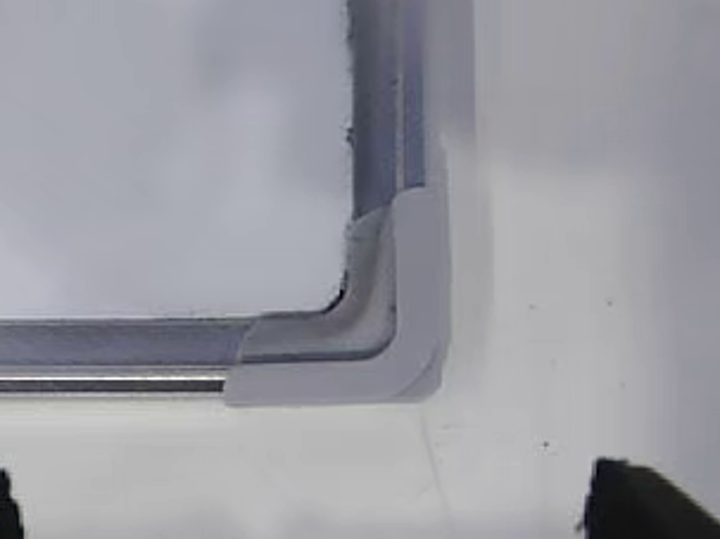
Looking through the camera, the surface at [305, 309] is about 27.3 cm away.
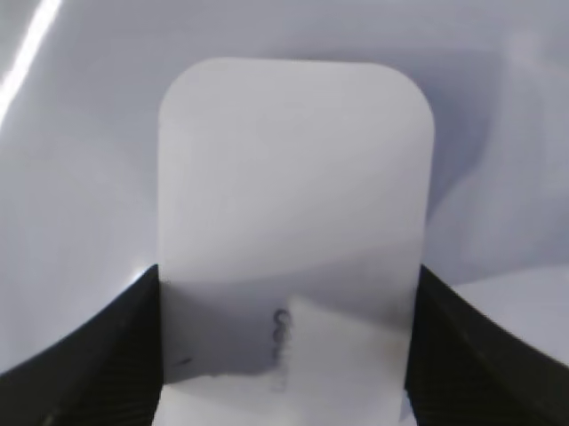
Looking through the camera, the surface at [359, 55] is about 12.5 cm away.
